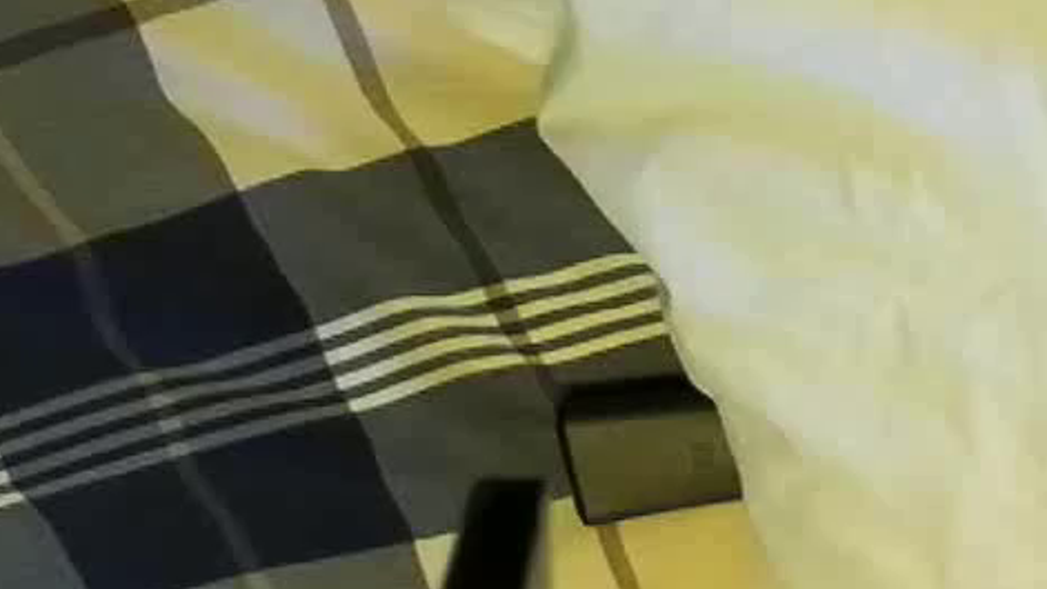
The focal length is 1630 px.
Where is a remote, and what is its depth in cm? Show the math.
Position in the image: (647, 447)
Endpoints: (632, 375), (656, 515)
Apparent span = sqrt((656 - 632)^2 + (515 - 375)^2) = 142 px
True span: about 5.7 cm
Depth = focal length * true span / apparent span = 1630 * 5.7 / 142 = 65.4 cm
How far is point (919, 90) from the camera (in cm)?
47.6
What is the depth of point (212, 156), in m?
0.613
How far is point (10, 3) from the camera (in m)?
0.599
